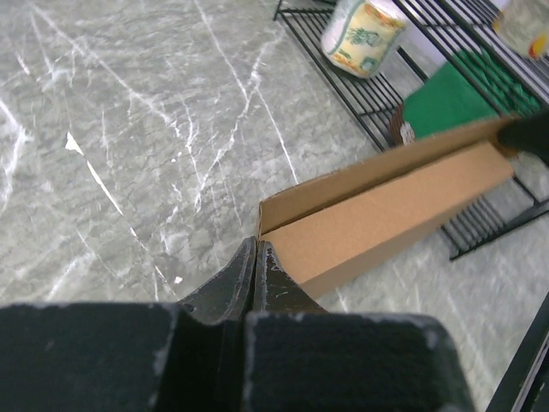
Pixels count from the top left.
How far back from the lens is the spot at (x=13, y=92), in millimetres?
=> 313 mm
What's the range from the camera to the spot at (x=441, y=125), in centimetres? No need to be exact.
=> 36 cm
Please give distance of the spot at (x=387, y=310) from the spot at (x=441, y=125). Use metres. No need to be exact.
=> 0.20 m
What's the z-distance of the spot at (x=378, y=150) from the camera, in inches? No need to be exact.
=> 17 in
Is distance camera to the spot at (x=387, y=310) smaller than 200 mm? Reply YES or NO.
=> NO
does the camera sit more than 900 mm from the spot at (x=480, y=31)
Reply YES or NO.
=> NO
